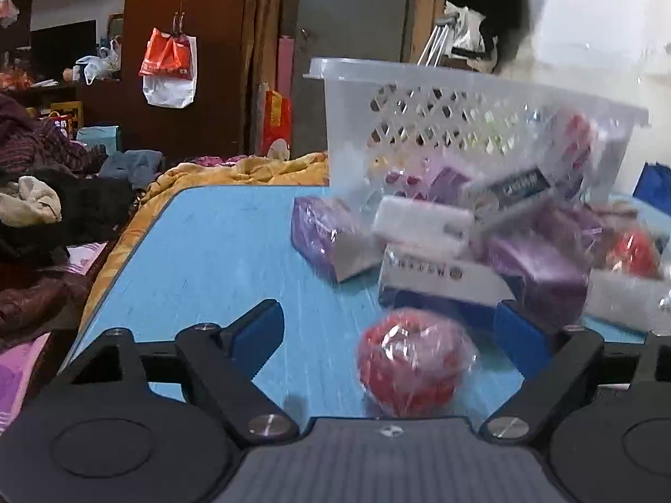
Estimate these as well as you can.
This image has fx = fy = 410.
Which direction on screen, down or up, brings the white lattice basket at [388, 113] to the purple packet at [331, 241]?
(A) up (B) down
(B)
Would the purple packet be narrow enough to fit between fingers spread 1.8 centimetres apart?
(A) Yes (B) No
(B)
